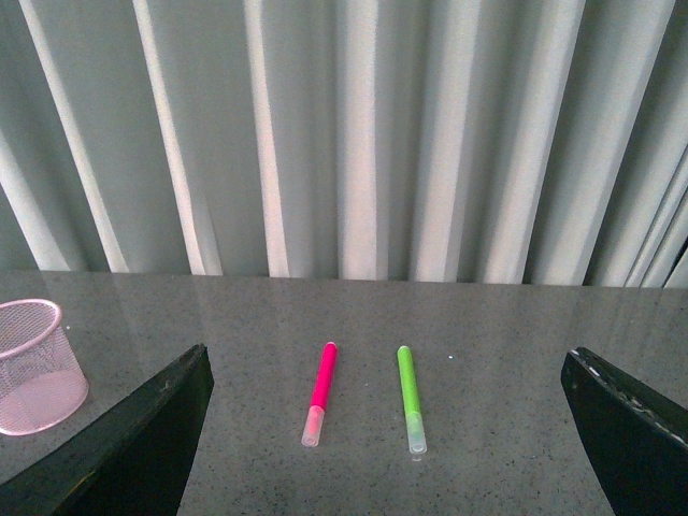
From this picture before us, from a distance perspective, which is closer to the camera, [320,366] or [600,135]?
[320,366]

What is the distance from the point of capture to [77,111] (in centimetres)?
53.1

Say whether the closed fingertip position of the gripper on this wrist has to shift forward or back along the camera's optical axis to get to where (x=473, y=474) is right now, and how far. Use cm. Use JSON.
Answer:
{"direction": "forward", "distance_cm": 26.7}

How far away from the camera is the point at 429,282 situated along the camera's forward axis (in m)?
0.659

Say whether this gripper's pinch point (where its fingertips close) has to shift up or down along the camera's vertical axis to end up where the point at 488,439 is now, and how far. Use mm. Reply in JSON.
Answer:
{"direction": "down", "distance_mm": 142}

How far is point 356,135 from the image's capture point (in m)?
0.548

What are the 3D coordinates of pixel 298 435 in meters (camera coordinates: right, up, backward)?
(-0.044, -0.163, -0.403)

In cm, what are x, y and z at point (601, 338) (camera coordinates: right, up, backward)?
(32.3, -9.4, -53.4)

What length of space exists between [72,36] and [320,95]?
299 mm

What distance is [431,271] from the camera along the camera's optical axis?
0.653 m

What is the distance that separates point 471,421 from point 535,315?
22.6 centimetres

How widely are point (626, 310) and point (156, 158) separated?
2.285 feet

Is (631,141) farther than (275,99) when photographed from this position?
Yes

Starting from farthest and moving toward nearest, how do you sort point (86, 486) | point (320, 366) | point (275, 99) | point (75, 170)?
point (75, 170), point (275, 99), point (320, 366), point (86, 486)

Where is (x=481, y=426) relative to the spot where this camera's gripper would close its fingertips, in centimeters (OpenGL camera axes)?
(12.4, -13.5, -31.1)

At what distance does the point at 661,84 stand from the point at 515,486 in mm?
495

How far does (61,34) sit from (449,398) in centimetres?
59.7

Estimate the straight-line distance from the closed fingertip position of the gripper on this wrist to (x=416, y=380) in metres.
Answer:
0.386

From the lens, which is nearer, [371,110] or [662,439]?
[662,439]

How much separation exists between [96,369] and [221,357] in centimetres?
14.0

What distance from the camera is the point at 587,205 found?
57.3 centimetres

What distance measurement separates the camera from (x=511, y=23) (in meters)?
0.499

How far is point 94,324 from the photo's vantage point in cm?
56.0

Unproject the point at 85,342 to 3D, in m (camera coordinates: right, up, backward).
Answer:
(-0.321, -0.098, -0.527)

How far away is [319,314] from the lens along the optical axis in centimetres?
58.0

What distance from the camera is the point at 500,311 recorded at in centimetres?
58.8

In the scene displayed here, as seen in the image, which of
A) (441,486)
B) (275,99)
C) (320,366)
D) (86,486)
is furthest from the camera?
(275,99)
